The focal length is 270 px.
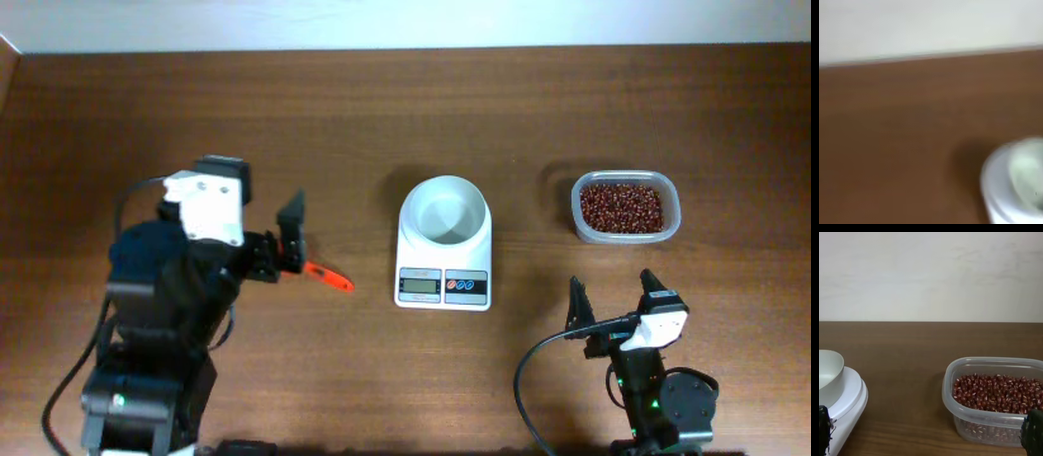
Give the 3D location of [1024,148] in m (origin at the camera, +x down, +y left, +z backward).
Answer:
(0.061, -0.157, -0.445)

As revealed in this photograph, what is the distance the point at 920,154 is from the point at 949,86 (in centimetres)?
19.8

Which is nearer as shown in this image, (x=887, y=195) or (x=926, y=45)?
(x=887, y=195)

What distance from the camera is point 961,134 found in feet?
1.751

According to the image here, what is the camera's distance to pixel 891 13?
0.541m

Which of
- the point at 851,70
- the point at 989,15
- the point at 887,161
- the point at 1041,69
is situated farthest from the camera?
the point at 1041,69

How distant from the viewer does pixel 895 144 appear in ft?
1.673

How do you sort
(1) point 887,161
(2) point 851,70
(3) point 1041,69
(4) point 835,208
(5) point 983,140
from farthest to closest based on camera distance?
(3) point 1041,69
(2) point 851,70
(5) point 983,140
(1) point 887,161
(4) point 835,208

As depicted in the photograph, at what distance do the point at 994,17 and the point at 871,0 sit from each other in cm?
27.0

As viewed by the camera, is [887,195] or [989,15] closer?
[887,195]

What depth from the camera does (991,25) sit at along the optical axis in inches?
23.94

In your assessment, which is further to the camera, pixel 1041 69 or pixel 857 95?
pixel 1041 69

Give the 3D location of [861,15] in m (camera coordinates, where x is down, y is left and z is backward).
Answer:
(-0.194, 0.141, -0.532)

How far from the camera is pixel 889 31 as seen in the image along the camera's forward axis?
22.49 inches

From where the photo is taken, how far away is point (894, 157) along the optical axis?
0.491m

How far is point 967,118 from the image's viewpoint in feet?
1.851

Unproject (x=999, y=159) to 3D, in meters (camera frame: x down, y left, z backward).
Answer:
(0.082, -0.117, -0.457)

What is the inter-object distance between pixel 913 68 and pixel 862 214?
1.201 feet

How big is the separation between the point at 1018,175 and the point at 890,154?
226 mm

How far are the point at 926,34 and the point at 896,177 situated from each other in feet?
1.047

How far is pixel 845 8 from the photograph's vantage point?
0.515 metres

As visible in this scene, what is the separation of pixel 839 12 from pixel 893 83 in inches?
7.37

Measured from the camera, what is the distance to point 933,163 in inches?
19.16
